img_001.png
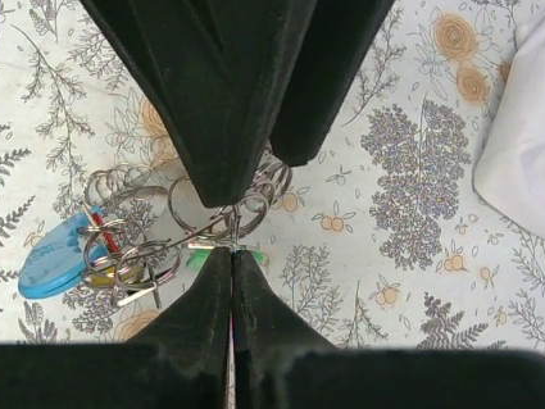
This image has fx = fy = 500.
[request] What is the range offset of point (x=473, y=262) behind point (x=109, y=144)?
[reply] 2.5 inches
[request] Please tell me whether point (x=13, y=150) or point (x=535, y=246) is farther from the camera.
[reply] point (x=535, y=246)
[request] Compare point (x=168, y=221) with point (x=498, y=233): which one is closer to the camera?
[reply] point (x=168, y=221)
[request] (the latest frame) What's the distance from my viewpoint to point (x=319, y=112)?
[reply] 5.7 inches
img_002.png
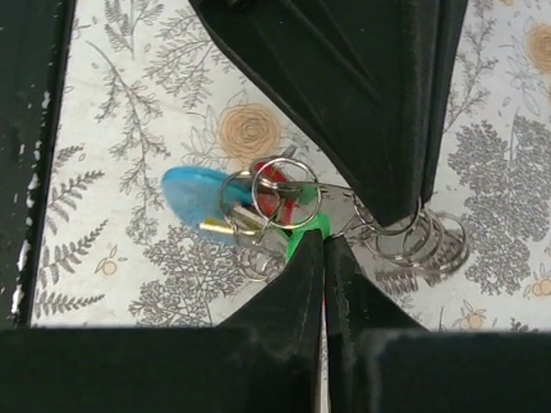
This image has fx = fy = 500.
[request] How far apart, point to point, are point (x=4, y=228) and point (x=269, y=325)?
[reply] 10.3 inches
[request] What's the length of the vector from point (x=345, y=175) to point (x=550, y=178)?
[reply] 10.6 inches
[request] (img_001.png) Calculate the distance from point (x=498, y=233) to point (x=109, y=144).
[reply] 11.2 inches
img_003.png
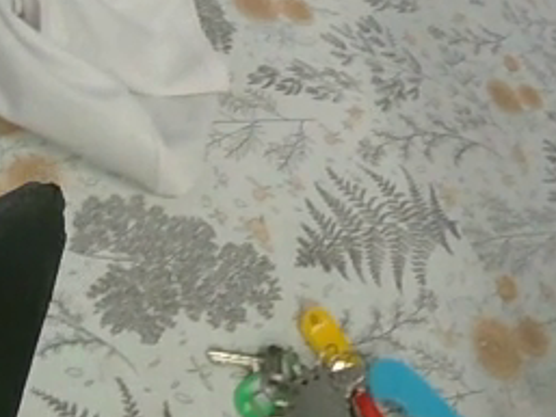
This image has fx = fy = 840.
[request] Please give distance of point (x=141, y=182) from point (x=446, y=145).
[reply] 11.1 inches
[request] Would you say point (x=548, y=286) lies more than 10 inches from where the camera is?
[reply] yes
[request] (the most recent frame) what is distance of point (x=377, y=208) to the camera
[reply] 23.6 inches
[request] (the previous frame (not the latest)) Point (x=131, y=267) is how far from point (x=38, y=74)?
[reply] 5.0 inches
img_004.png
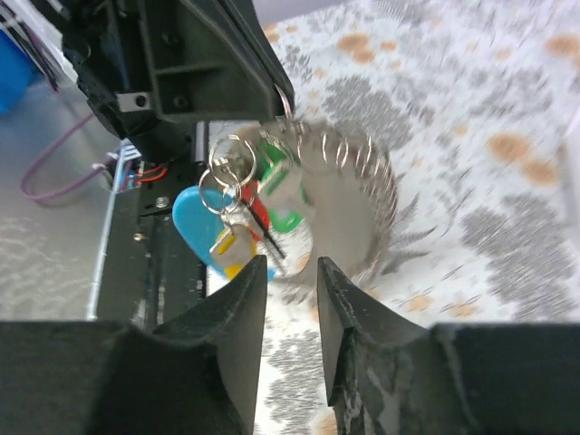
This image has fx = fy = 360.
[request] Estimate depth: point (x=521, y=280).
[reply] 11.6 inches
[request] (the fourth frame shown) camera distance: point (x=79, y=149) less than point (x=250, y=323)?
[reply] no
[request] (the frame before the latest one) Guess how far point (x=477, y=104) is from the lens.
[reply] 28.7 inches
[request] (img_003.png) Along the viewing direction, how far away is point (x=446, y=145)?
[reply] 26.6 inches
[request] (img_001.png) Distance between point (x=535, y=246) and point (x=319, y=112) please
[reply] 12.3 inches
